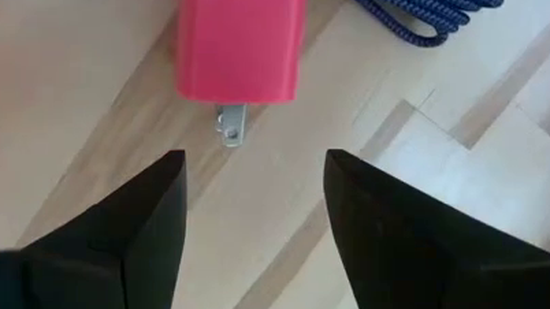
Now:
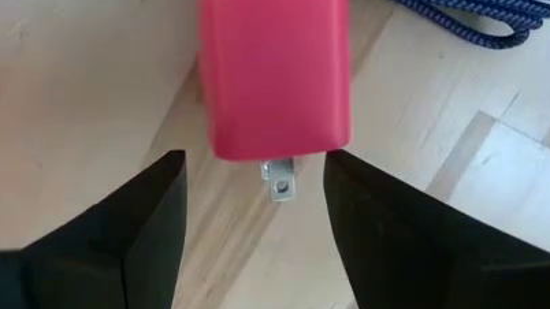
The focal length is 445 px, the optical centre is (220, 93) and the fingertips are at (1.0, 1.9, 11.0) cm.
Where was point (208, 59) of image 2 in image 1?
[187, 14]
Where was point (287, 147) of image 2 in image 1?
[241, 97]
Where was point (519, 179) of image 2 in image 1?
[428, 163]
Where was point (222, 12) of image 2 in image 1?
out of view
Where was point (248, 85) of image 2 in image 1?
[217, 38]
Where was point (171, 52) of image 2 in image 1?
[152, 8]
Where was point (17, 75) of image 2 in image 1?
[9, 8]
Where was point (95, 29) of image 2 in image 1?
out of view
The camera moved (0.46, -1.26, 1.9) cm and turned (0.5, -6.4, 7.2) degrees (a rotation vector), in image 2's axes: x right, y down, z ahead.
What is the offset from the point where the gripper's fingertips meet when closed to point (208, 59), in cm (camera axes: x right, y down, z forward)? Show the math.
Match in image 1: (187, 14)
Lens distortion: small
Without the rotation = (187, 14) rotated by (-0.5, 6.4, -7.2) degrees = (227, 20)
Disparity in y = 20 - 59 = -39 px
Pixels from centre = 20 - 93 = -73 px
Depth = (focal length × move down - pixels from centre × move ahead) / disparity = (445 × (-1.26) - (-73) × 1.9) / (-39) = (-560.7 - (-138.7)) / (-39) = -422 / (-39) = 10.8 cm
Right of the camera = (x - centre x) × depth / focal length = (208 - 220) × 10.8 / 445 = -0.3 cm
Down from the camera = (y - centre y) × depth / focal length = (59 - 93) × 10.8 / 445 = -0.8 cm
Offset = (right, down, depth) - fingertips = (-0.3, -0.8, 10.8) - (1.0, 1.9, 11.0) = (-1.3, -2.7, -0.2) cm
If I closed now, would that point be between the fingertips? no
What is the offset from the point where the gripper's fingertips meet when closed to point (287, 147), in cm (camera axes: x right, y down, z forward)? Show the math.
Match in image 1: (241, 97)
Lens distortion: small
Without the rotation = (241, 97) rotated by (-0.5, 6.4, -7.2) degrees = (292, 95)
Disparity in y = 95 - 147 = -52 px
Pixels from centre = 95 - 93 = 2 px
Depth = (focal length × move down - pixels from centre × move ahead) / disparity = (445 × (-1.26) - 2 × 1.9) / (-52) = (-560.7 - 3.8) / (-52) = -564.5 / (-52) = 10.9 cm
Right of the camera = (x - centre x) × depth / focal length = (287 - 220) × 10.9 / 445 = 1.6 cm
Down from the camera = (y - centre y) × depth / focal length = (147 - 93) × 10.9 / 445 = 1.3 cm
Offset = (right, down, depth) - fingertips = (1.6, 1.3, 10.9) - (1.0, 1.9, 11.0) = (0.6, -0.6, -0.1) cm
If I closed now, would that point be between the fingertips? yes
